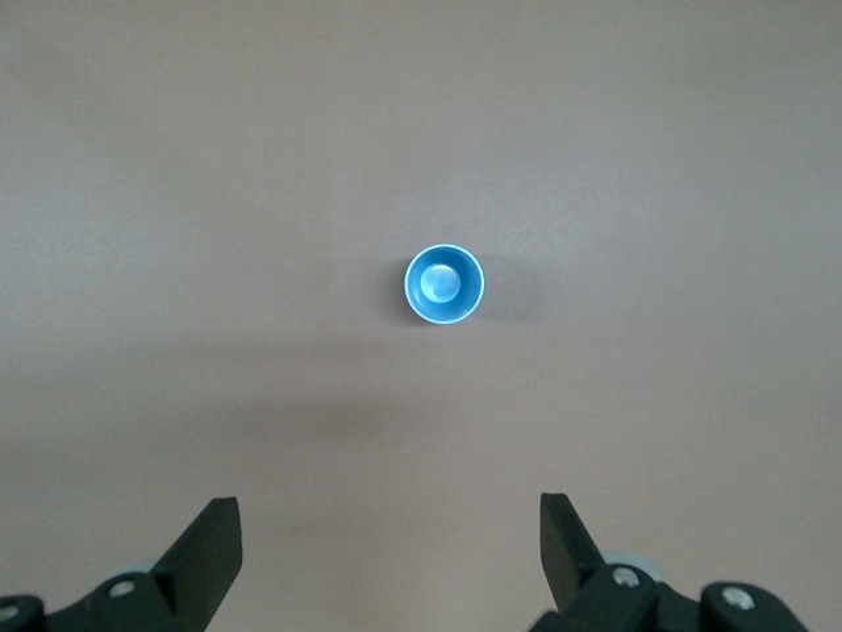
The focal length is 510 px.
<question>Robot, how far forward along the gripper's pointing direction is the blue cup at [442, 282] from your fingertips in inches? Tell me briefly.</question>
<answer>Estimated 17.5 inches.</answer>
<question>Estimate how far the blue cup at [442, 282] sits to the left or right of the gripper tips. (Unit: inches) Tell me briefly.</question>
<answer>1.4 inches right or so.</answer>
<question>From the camera's perspective on the wrist, up or down to point at the blue cup at [442, 282]? Tell me briefly.</question>
<answer>That's a move up.</answer>
